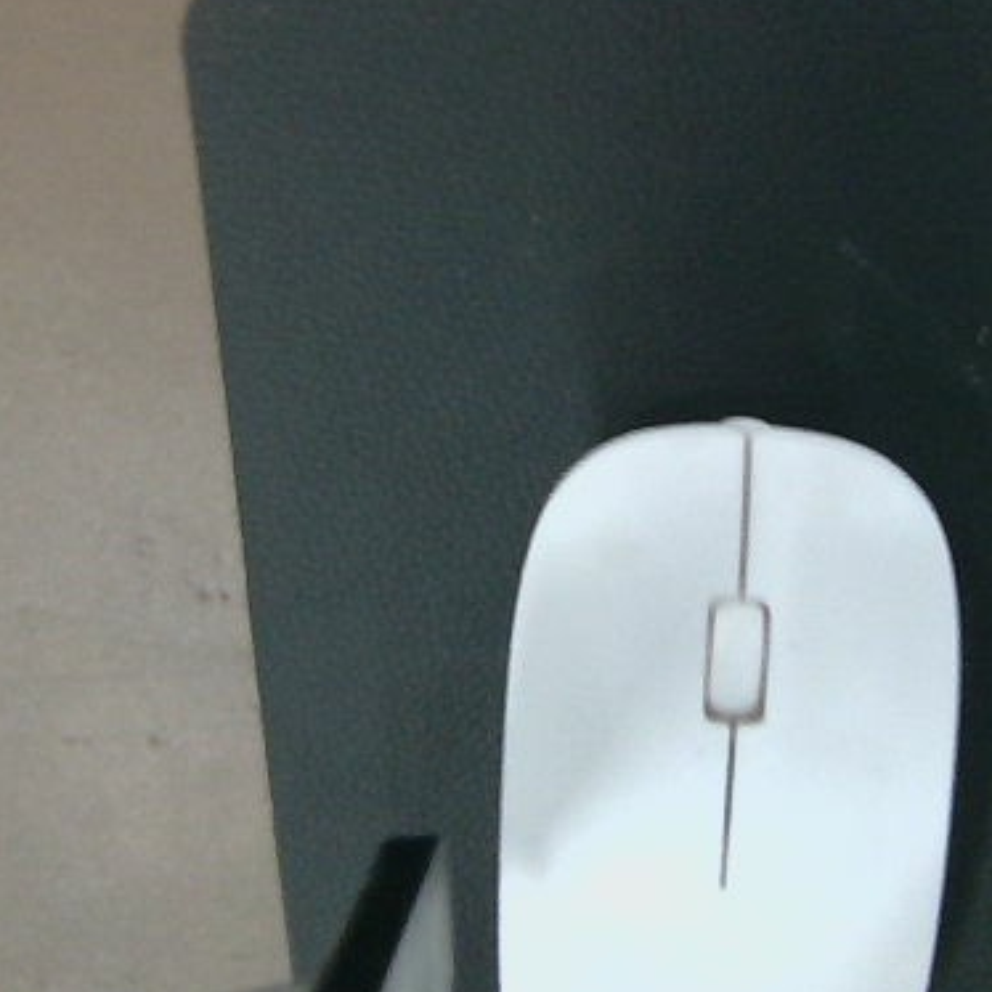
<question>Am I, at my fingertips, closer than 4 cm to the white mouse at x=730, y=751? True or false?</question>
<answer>true</answer>
